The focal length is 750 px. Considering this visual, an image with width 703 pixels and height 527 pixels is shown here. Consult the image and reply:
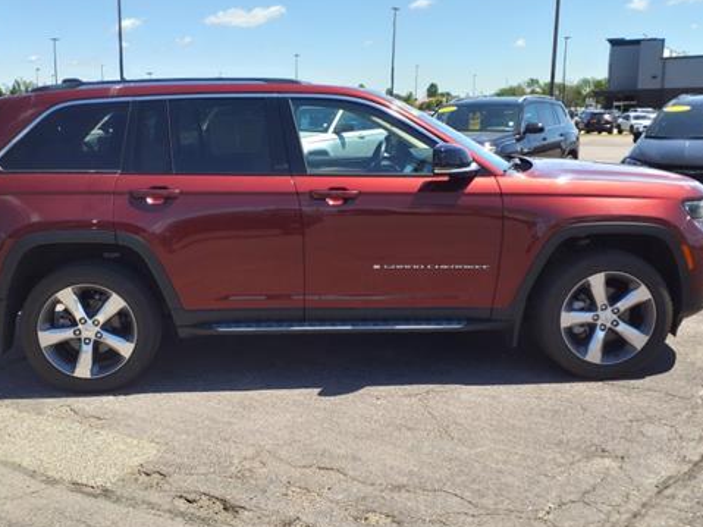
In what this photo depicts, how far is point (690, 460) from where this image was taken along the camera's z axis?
3586mm

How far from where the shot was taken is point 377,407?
418 cm

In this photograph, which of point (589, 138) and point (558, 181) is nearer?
point (558, 181)

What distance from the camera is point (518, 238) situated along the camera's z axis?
4.42 metres

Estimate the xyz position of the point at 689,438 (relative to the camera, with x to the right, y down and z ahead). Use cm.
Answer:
(167, 87, 382)

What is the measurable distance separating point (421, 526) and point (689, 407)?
1.99 meters

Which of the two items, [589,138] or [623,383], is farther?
[589,138]

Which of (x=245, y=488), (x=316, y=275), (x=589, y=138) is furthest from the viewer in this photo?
(x=589, y=138)

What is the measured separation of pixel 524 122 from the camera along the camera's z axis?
11.4m

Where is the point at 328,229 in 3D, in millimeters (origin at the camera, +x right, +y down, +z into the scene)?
(-135, -193, 4307)

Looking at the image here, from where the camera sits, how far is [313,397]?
14.2 feet

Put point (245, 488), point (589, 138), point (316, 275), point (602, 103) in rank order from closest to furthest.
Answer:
point (245, 488) → point (316, 275) → point (589, 138) → point (602, 103)

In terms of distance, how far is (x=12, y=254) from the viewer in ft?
13.9

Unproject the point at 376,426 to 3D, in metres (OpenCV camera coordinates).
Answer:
(0.13, 0.85, 3.93)

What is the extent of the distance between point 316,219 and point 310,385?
101 centimetres

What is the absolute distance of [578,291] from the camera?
4.60 metres

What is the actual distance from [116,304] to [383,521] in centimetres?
215

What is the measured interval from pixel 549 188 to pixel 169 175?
2202mm

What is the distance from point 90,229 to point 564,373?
2.96 meters

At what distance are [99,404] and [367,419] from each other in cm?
157

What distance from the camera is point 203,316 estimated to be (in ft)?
14.4

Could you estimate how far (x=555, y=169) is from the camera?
15.6ft
